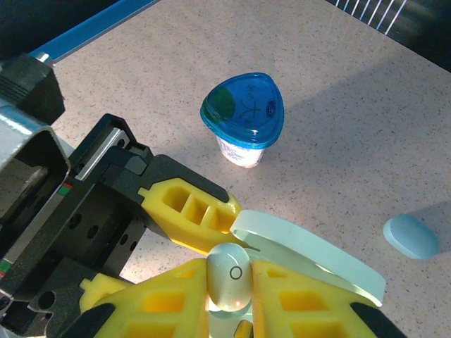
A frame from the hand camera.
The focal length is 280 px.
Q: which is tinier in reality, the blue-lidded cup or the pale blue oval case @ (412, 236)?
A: pale blue oval case
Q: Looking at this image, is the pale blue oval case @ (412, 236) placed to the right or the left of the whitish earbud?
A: right
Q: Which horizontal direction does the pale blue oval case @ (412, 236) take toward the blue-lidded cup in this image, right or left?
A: left
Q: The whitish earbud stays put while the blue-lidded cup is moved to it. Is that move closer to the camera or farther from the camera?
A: closer
